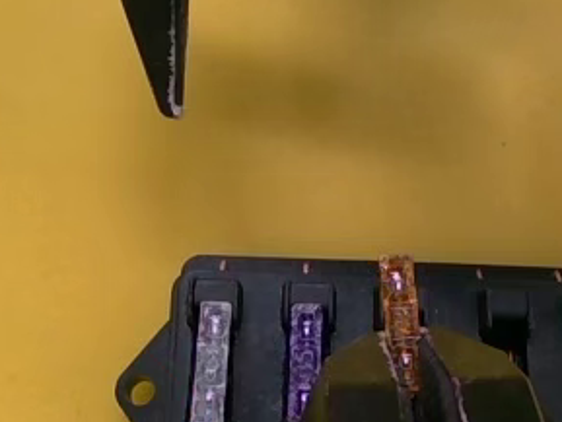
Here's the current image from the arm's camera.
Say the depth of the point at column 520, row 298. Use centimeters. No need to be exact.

12 cm from the camera.

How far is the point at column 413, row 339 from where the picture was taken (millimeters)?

The depth is 96 mm.

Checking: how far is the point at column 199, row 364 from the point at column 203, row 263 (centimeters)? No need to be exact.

~2 cm

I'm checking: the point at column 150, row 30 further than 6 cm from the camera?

yep

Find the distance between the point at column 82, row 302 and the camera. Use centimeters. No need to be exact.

It's roughly 14 cm from the lens.

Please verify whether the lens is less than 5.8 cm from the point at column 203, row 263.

nope

